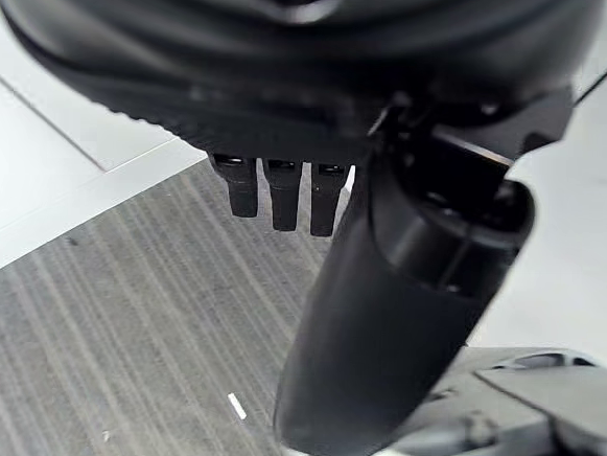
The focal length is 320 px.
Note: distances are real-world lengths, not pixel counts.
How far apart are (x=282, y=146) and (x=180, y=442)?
0.674 metres

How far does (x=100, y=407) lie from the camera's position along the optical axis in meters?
0.591

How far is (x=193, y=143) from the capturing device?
8.1 centimetres

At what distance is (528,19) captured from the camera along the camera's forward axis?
4.0cm

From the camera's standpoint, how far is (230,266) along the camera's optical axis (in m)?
0.647

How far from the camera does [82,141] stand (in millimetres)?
494

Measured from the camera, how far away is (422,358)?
0.059m

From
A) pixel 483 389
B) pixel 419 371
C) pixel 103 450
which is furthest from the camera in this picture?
pixel 103 450

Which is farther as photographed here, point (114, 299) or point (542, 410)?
point (114, 299)

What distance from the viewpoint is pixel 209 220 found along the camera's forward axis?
0.670 meters

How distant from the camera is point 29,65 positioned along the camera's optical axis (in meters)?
0.372

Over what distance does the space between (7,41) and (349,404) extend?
1.534ft

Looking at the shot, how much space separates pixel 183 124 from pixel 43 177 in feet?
1.888

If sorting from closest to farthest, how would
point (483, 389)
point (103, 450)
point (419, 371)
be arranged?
point (419, 371)
point (483, 389)
point (103, 450)

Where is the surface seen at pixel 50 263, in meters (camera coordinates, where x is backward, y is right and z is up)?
(-0.658, -0.489, -0.069)

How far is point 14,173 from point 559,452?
62.7 cm

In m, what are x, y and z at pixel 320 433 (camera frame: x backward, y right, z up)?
(-0.084, 0.005, -0.055)

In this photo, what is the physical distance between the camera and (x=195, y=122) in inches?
2.60

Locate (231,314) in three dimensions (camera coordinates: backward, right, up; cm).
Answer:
(-62.5, -13.8, -16.7)

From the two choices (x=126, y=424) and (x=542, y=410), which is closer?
(x=542, y=410)

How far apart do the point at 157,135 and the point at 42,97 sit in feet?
0.571

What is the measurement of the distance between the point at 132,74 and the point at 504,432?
0.340ft

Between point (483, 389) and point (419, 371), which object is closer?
point (419, 371)
